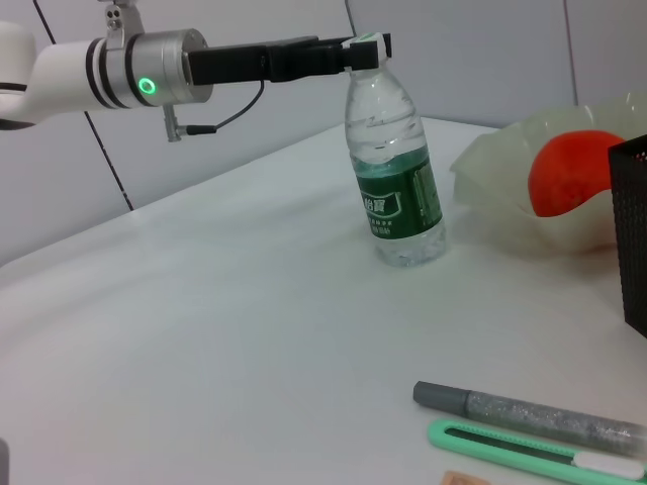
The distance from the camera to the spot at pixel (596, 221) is 40 cm.
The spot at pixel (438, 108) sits 83 cm from the camera.
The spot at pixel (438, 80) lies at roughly 81 cm from the camera.
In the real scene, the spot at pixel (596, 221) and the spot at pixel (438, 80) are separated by 46 cm, point to point.
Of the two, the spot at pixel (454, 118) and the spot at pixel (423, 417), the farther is the spot at pixel (454, 118).
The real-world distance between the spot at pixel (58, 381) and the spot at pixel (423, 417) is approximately 31 cm.
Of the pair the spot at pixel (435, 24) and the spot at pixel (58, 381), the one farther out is the spot at pixel (435, 24).
